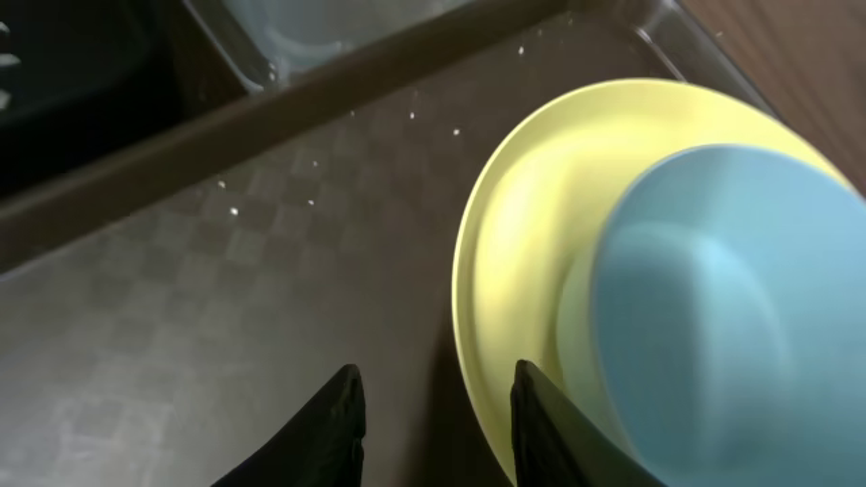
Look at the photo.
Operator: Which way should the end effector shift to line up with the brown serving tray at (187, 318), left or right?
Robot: left
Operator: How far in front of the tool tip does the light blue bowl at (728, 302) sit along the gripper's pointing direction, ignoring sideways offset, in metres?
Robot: ~0.070 m
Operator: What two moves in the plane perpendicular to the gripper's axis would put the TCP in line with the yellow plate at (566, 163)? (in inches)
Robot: right by 2.1 in and up by 1.1 in
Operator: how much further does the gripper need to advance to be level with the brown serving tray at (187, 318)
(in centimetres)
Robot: ~4.9 cm
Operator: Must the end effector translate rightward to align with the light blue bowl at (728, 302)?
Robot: yes
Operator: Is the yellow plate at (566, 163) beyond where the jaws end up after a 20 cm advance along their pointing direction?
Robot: no
